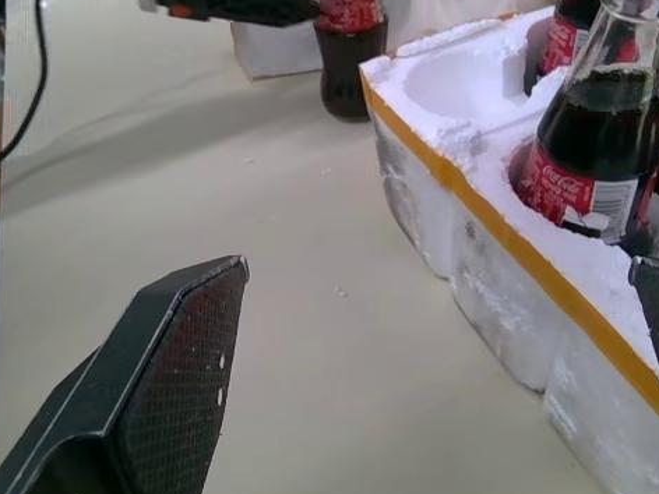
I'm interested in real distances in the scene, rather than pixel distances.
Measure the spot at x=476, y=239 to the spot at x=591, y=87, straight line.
Roughly 77 millimetres.

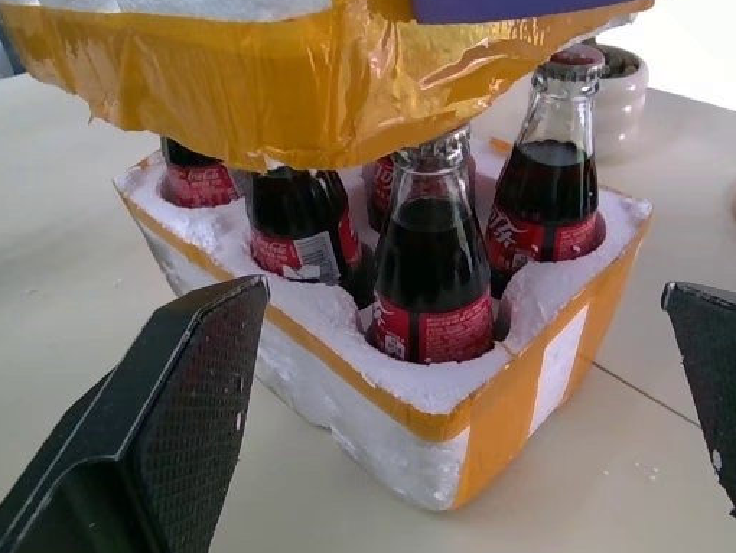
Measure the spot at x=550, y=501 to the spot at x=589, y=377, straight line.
Roughly 81 millimetres.

